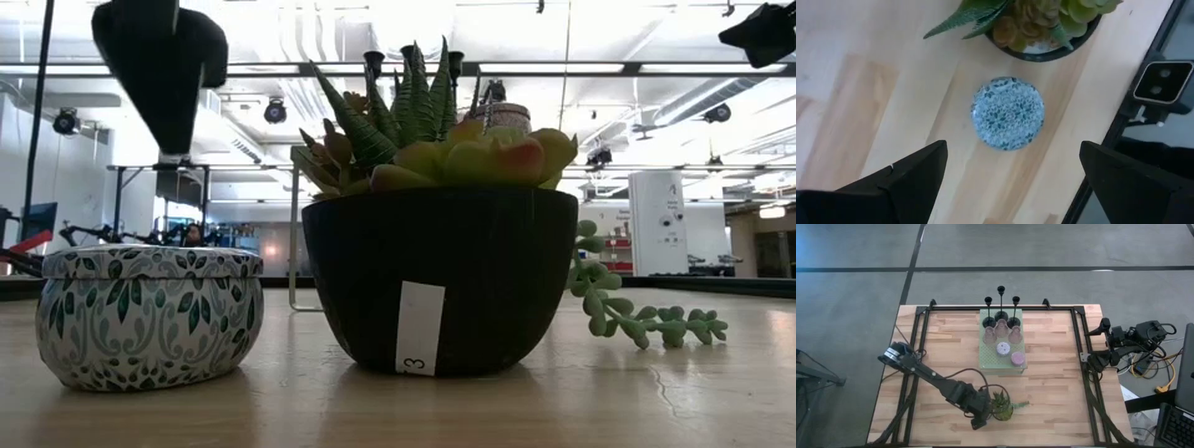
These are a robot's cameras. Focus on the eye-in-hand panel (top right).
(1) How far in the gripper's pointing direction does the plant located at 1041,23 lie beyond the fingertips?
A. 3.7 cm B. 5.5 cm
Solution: A
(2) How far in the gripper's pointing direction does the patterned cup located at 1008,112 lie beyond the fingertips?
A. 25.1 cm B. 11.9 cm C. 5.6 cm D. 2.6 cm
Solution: C
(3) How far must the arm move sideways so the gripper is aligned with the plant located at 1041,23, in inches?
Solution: 0.7 in right
